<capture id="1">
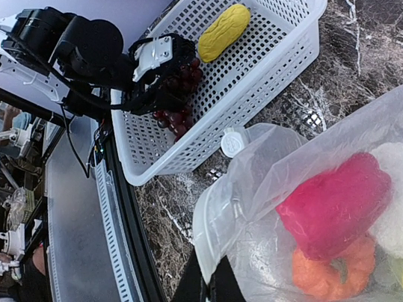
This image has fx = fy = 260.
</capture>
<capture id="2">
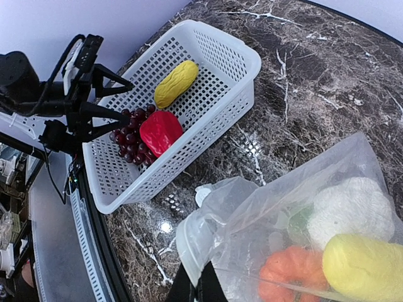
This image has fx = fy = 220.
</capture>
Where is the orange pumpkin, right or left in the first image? Right
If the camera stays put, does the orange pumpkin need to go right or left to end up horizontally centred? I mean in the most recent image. Left
